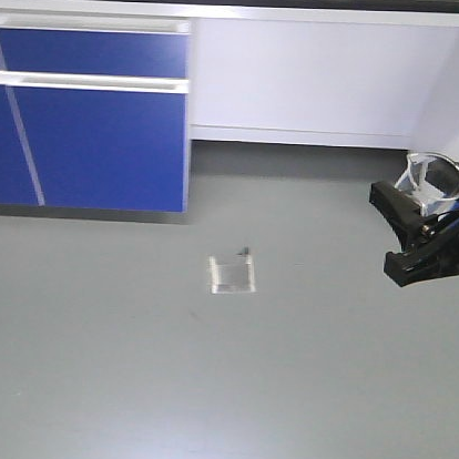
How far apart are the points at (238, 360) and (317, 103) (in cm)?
78.2
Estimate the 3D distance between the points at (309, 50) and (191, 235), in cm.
60.9
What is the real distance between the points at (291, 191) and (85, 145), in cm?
67.4
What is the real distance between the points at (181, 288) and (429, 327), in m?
0.643
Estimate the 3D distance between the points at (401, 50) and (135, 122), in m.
0.766
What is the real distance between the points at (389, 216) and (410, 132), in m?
1.314
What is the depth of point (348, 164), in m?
1.756
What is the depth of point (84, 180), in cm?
142.8
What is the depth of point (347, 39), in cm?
146.6
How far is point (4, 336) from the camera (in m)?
1.389
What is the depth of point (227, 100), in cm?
164.7
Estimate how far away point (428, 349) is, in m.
1.353
